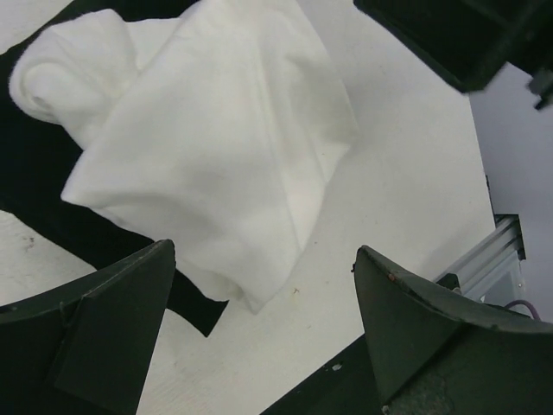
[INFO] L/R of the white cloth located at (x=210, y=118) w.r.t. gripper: left
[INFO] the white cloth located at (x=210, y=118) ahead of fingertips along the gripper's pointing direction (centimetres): 14
